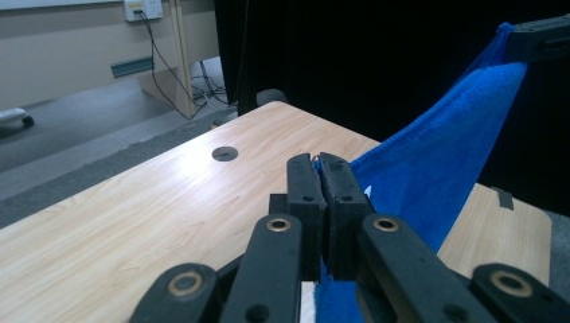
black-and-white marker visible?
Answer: no
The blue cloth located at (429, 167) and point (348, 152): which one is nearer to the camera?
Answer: the blue cloth located at (429, 167)
